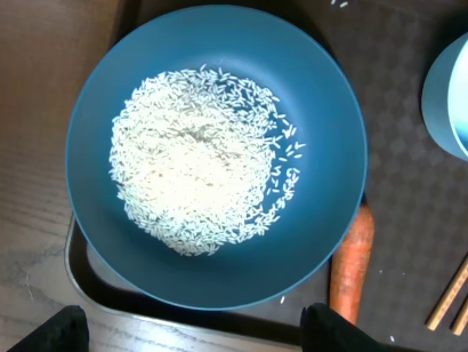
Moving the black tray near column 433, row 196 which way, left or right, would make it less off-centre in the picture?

left

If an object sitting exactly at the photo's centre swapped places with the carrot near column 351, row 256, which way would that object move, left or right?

right

